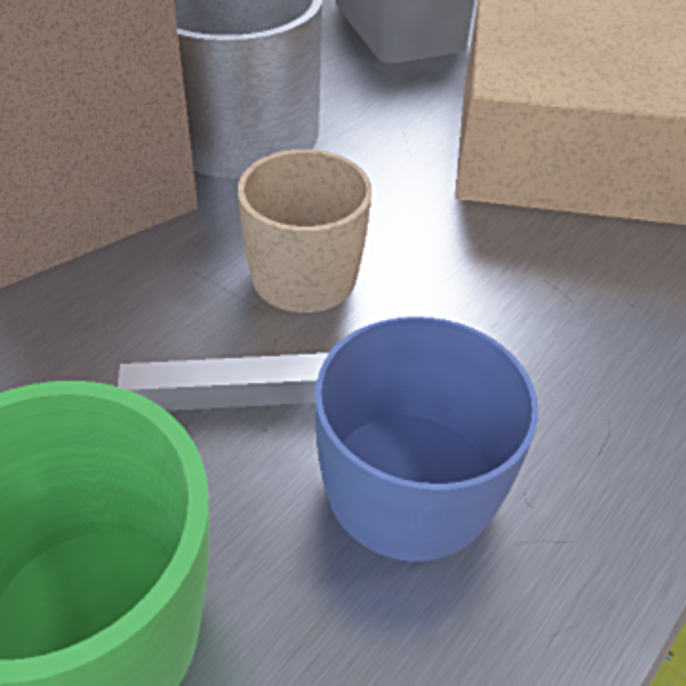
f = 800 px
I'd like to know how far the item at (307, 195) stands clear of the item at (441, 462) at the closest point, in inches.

1.9 in

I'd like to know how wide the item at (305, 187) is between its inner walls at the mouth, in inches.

1.7 in

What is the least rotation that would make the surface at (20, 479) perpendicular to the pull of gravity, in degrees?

83°

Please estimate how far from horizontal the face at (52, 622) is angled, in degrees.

0°

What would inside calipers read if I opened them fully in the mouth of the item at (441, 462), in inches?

2.2 in

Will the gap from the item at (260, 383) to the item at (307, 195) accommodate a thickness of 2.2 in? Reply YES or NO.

NO

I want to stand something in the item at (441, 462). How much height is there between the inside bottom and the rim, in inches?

1.7 in

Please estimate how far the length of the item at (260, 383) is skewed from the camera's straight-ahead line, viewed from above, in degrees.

82°

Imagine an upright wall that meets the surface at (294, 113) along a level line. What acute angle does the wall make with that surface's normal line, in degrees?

89°

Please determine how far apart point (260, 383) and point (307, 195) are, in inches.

3.5 in

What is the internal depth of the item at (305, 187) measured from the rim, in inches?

1.5 in

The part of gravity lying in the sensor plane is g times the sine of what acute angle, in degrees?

43°

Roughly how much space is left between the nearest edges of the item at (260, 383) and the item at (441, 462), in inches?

0.4 in

